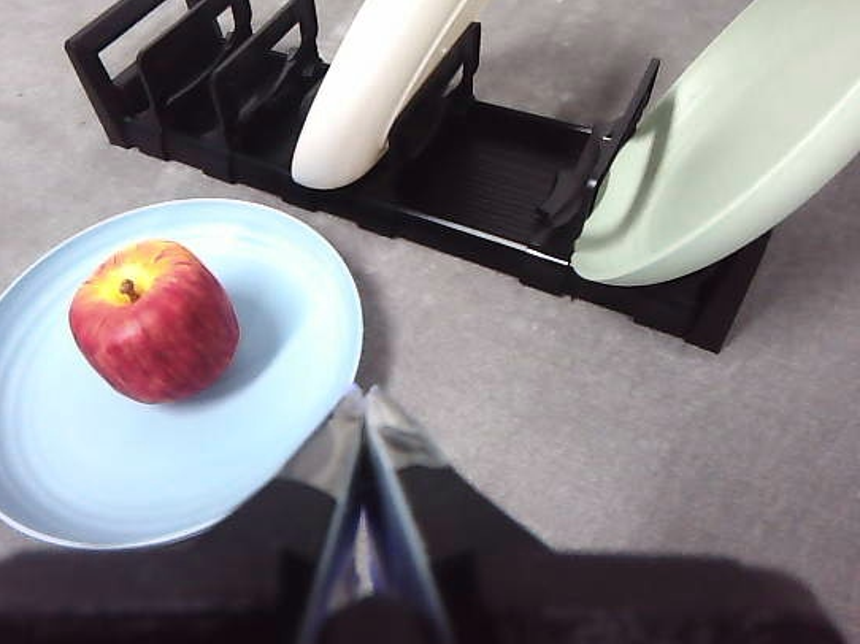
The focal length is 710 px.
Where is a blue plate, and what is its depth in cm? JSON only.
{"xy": [51, 427], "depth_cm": 35.1}
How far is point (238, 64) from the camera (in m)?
0.416
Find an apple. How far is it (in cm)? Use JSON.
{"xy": [154, 321], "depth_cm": 30.6}
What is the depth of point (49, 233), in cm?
44.9
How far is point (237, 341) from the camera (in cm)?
34.8
